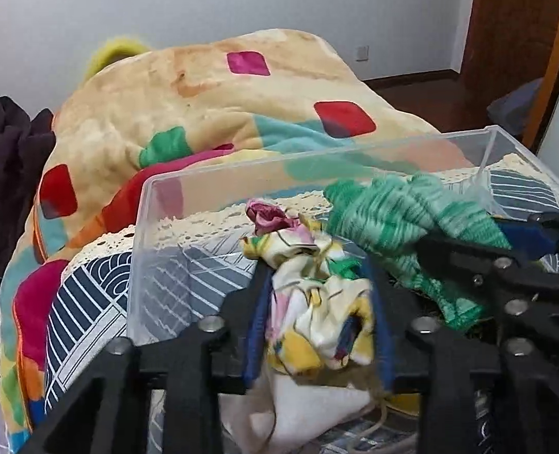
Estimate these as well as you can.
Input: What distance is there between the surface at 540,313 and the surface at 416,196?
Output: 8.1cm.
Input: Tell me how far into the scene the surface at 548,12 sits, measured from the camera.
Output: 93.6cm.
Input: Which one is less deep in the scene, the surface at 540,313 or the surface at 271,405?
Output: The surface at 540,313.
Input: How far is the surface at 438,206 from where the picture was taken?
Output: 12.7cm.
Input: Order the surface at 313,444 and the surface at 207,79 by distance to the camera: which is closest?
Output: The surface at 313,444.
